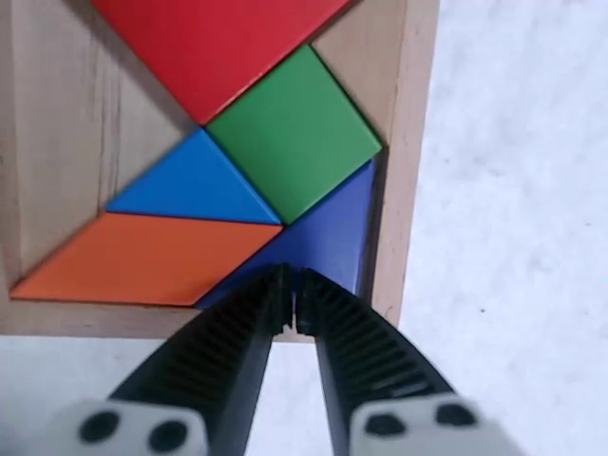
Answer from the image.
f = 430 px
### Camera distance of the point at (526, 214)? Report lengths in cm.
14.0cm.

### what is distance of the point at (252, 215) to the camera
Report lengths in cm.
11.8cm.

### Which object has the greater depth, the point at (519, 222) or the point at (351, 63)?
The point at (519, 222).

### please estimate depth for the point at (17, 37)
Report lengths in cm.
11.2cm.

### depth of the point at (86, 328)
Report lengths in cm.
11.9cm.

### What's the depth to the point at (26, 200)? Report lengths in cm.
11.7cm.

